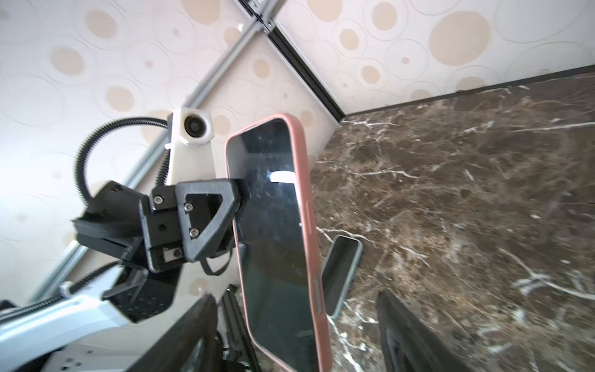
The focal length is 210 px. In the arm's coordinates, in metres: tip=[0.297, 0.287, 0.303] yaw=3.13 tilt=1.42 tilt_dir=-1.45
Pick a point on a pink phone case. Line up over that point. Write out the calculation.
Pink phone case: at (296, 130)
Spot straight below the gripper: below the image
Error right in the image ≈ 0.034 m
Error up in the image ≈ 0.061 m
Image right, in the arm's axes = (cos(yaw), sin(yaw)) = (cos(3.13), sin(3.13)) = (-1.000, 0.012)
Image up, in the arm's axes = (-sin(yaw), cos(yaw)) = (-0.012, -1.000)
Move = error right * image right + error up * image up = 0.034 * (-1.000, 0.012) + 0.061 * (-0.012, -1.000) = (-0.035, -0.061) m
Target = tip + move = (0.297, 0.287) + (-0.035, -0.061) = (0.262, 0.226) m
Distance to move = sqrt((-0.035)^2 + (-0.061)^2) = 0.070 m
Lined up before the move (within 0.02 m)? 0.070 >= 0.02, so no
